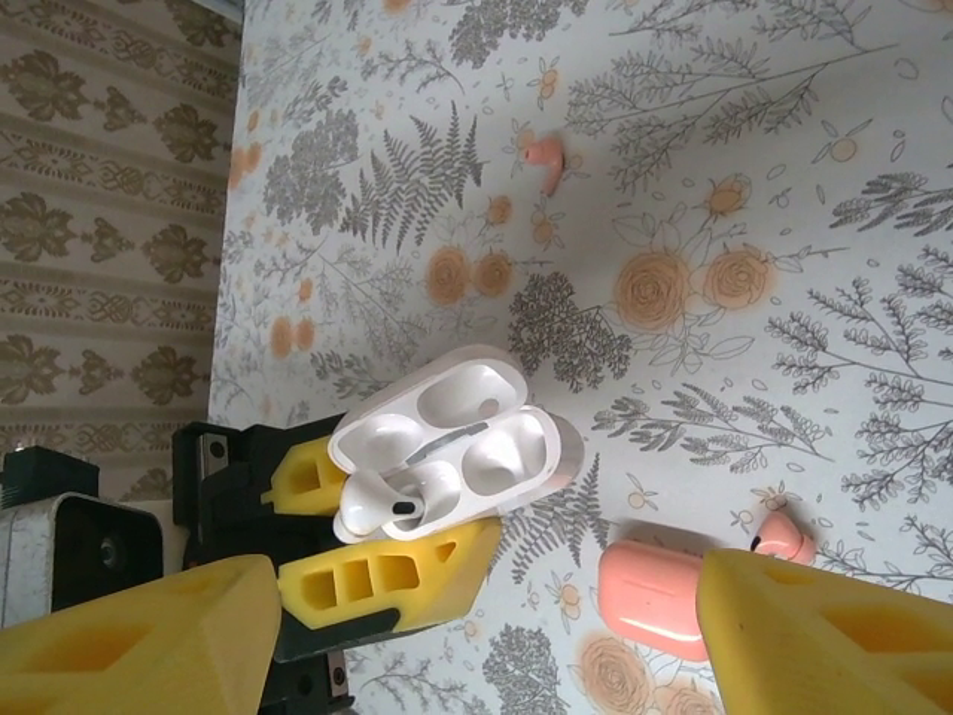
- Out of the white earbud at (373, 505) and the coral-pink earbud at (779, 536), which is closer to where the gripper's fingertips are?
A) the coral-pink earbud B) the white earbud
- B
- To put the coral-pink earbud at (779, 536) where the white charging case at (501, 455) is, should it go right or left in the photo?
A) left B) right
- A
- The coral-pink earbud at (779, 536) doesn't move, so does the white charging case at (501, 455) have to travel farther from the camera or closer to the camera to get to it?
A) closer B) farther
- B
